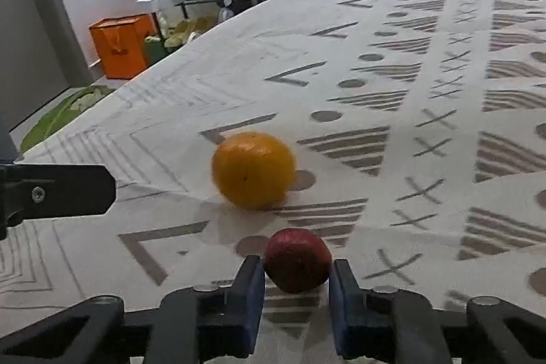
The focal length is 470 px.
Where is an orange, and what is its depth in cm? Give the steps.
Position in the image: (253, 167)
Endpoints: (211, 170), (295, 170)
Apparent size = 295 - 211 = 84 px
Physical size: about 3.9 cm
Distance = focal length * physical size / apparent size = 470 * 3.9 / 84 = 21.8 cm
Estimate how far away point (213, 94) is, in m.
0.34
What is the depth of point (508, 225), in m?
0.18
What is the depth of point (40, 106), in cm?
248.1
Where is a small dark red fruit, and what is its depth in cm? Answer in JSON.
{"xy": [298, 258], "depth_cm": 13.9}
